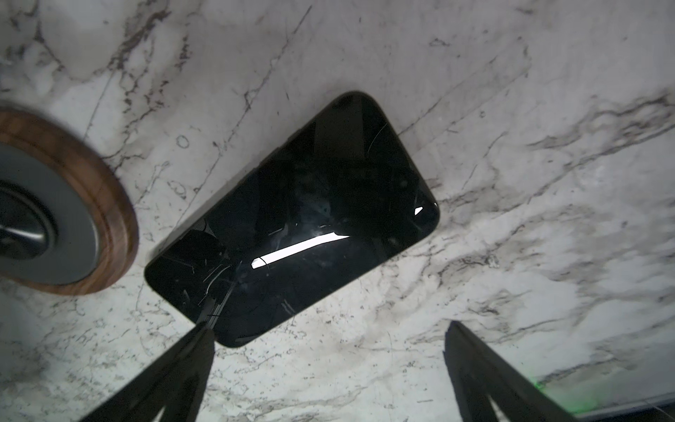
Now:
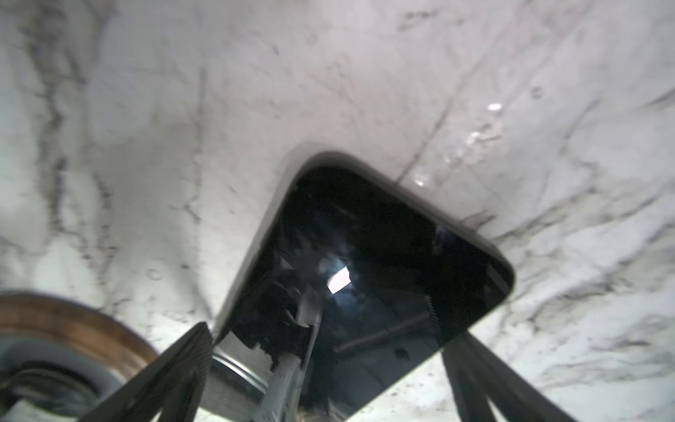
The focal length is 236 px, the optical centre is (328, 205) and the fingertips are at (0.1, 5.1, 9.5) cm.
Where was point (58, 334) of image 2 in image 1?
[58, 161]
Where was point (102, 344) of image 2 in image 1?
[97, 188]
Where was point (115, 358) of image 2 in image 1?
[102, 207]
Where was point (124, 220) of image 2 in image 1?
[186, 83]
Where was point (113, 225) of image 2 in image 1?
[173, 84]
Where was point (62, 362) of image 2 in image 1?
[38, 192]
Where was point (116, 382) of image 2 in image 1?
[89, 231]
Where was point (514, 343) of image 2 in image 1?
[425, 291]
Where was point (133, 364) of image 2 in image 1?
[114, 220]
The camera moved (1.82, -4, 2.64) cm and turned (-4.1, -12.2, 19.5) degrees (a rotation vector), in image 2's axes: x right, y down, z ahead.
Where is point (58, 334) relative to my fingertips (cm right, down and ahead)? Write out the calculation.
Same point in image 1: (58, 161)
Lens distortion: small, but non-square pixels can throw off triangulation
Depth by eye ~ 9.9 cm
Right of the camera ~ -11.4 cm
Down from the camera ~ 5.1 cm
From the fingertips = (right, down, depth) - fingertips = (-11.4, 5.1, 9.9) - (0.1, 5.1, 9.5) = (-11.5, 0.0, 0.4) cm
If I closed now, would that point be between the fingertips? no
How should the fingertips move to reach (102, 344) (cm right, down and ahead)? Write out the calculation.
Same point in image 1: (97, 188)
Lens distortion: small, but non-square pixels can throw off triangulation
Depth by eye ~ 10.3 cm
Right of the camera ~ -9.9 cm
Down from the camera ~ 5.7 cm
From the fingertips = (right, down, depth) - fingertips = (-9.9, 5.7, 10.3) - (0.1, 5.1, 9.5) = (-10.0, 0.6, 0.8) cm
If I closed now, would that point be between the fingertips? no
